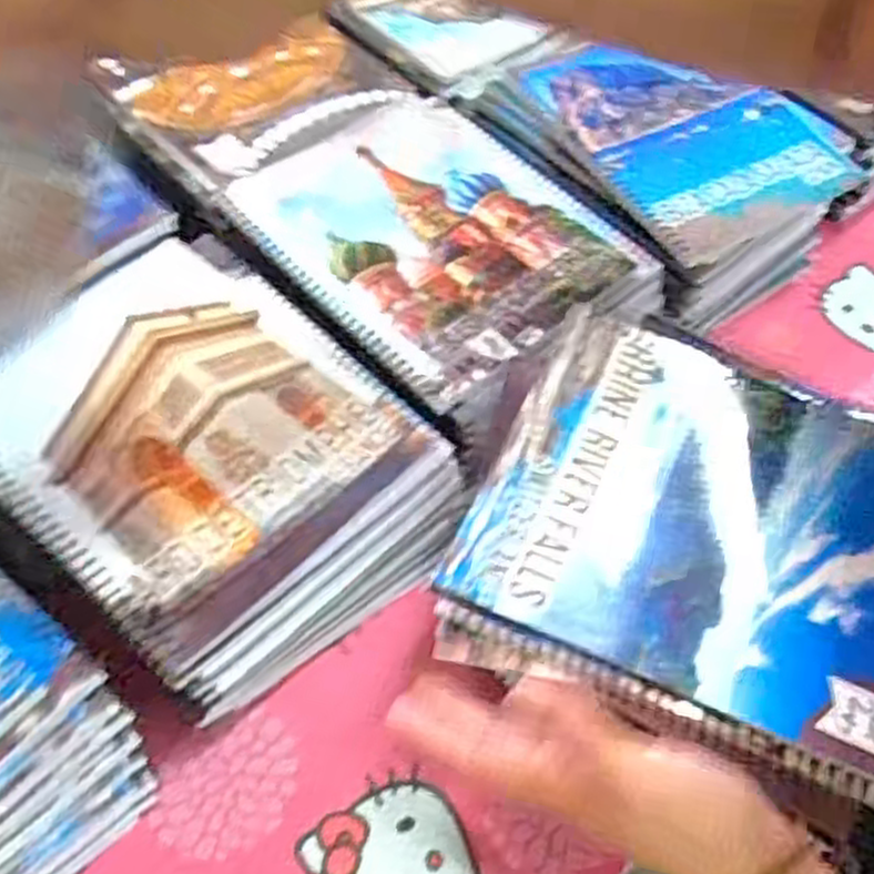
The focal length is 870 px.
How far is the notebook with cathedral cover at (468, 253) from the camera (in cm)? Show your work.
Endpoints: (223, 192), (660, 305)
True size ≈ 25.7 cm
Size in the image = √((660 - 223)² + (305 - 192)²) = 451 px
Depth = focal length · true size / size in the image = 870 · 25.7 / 451 = 49.6 cm
